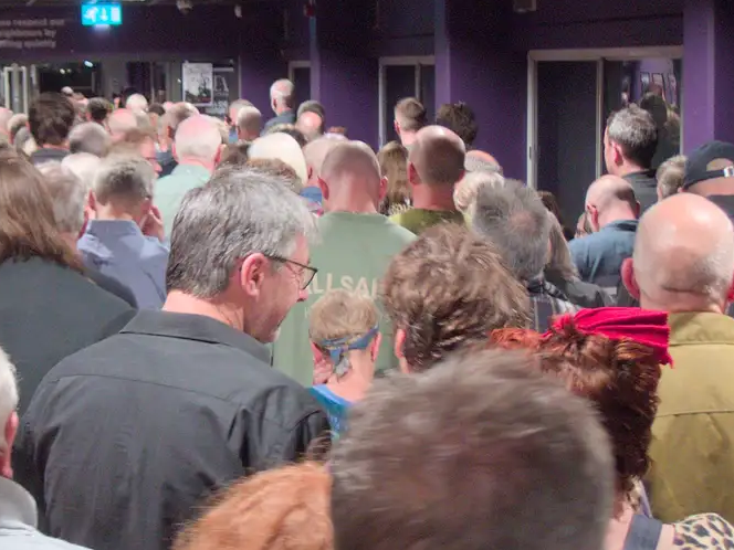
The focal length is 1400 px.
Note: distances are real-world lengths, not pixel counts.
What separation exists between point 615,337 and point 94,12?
17.6 meters

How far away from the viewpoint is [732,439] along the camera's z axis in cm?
263

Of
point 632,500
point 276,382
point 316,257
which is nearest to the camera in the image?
point 632,500

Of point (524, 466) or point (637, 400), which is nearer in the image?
point (524, 466)

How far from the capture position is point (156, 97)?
23.0m

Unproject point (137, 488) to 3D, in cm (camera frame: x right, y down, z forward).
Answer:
(-41, 38, 246)

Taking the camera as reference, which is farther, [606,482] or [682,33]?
[682,33]

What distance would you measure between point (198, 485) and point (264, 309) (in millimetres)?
476

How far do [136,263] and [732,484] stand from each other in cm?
268

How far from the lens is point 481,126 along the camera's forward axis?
11223 millimetres

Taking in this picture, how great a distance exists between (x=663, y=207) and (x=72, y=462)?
130 centimetres

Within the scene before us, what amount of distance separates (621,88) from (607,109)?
277 mm

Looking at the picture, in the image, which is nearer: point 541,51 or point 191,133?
point 191,133

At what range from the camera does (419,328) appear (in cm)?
264

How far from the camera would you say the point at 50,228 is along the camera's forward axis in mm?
3631

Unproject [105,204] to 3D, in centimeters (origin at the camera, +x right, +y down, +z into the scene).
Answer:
(-94, -25, 493)

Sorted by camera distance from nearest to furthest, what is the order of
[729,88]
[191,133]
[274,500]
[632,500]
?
1. [274,500]
2. [632,500]
3. [191,133]
4. [729,88]

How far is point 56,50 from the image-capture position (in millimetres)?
19518

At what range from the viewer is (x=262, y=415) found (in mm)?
2456

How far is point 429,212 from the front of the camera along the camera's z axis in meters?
5.11

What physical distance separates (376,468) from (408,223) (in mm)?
4019

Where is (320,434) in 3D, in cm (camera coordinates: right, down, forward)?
(-9, 28, 250)

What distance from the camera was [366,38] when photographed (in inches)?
595
